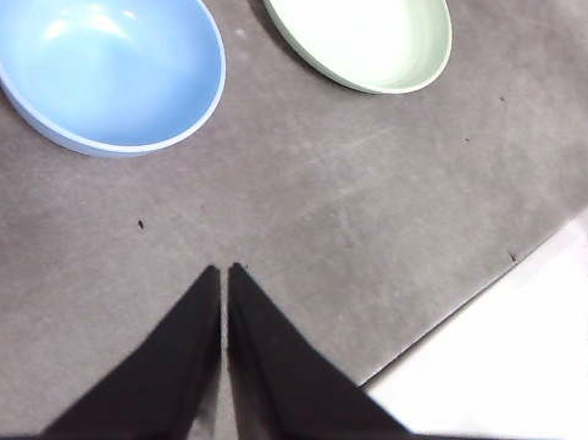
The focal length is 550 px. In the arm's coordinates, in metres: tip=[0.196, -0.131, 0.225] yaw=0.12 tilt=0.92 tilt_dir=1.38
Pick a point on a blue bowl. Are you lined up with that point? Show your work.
Blue bowl: pixel (106, 49)
Going straight down, the gripper lands at: (78, 382)
Offset right in the image ≈ -0.011 m (as if seen from straight overhead; perspective puts the point's pixel right of the landing spot)
Offset up in the image ≈ 0.198 m
Image right, in the arm's axes = (cos(yaw), sin(yaw)) = (cos(0.12), sin(0.12)) = (0.993, 0.120)
Image up, in the arm's axes = (-sin(yaw), cos(yaw)) = (-0.120, 0.993)
Move = offset right × image right + offset up × image up = -0.011 × (0.993, 0.120) + 0.198 × (-0.120, 0.993) = (-0.035, 0.195) m
Goal = tip + move = (0.196, -0.131) + (-0.035, 0.195) = (0.161, 0.064) m
Length of the move = √((-0.035)² + 0.195²) = 0.198 m
Lined up (within 0.02 m)? 0.198 ≥ 0.02, so no
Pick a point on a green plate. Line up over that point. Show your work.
Green plate: pixel (355, 0)
Going straight down, the gripper lands at: (78, 382)
Offset right in the image ≈ 0.203 m
Offset up in the image ≈ 0.326 m
Image right, in the arm's axes = (cos(yaw), sin(yaw)) = (cos(0.12), sin(0.12)) = (0.993, 0.120)
Image up, in the arm's axes = (-sin(yaw), cos(yaw)) = (-0.120, 0.993)
Move = offset right × image right + offset up × image up = 0.203 × (0.993, 0.120) + 0.326 × (-0.120, 0.993) = (0.162, 0.348) m
Goal = tip + move = (0.196, -0.131) + (0.162, 0.348) = (0.358, 0.217) m
Length of the move = √(0.162² + 0.348²) = 0.384 m
Lined up already (within 0.02 m)? 0.384 ≥ 0.02, so no
